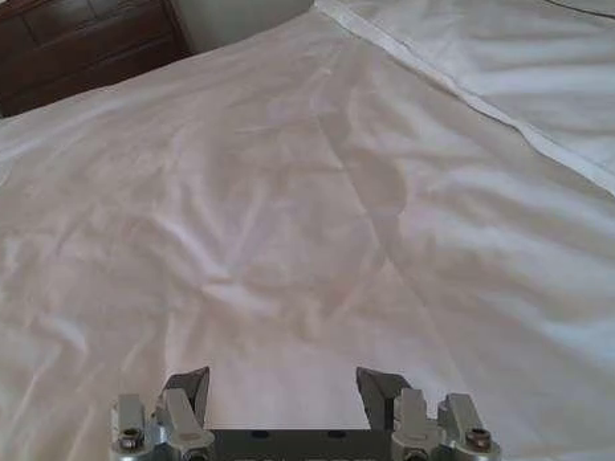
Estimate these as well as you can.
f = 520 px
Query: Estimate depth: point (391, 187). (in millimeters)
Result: 614 mm
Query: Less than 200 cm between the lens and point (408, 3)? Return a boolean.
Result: true
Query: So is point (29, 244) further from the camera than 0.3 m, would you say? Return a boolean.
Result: true
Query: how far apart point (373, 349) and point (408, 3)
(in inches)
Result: 30.7 in
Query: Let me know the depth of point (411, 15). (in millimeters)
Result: 936 mm
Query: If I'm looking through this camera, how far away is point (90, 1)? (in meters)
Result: 2.677 m
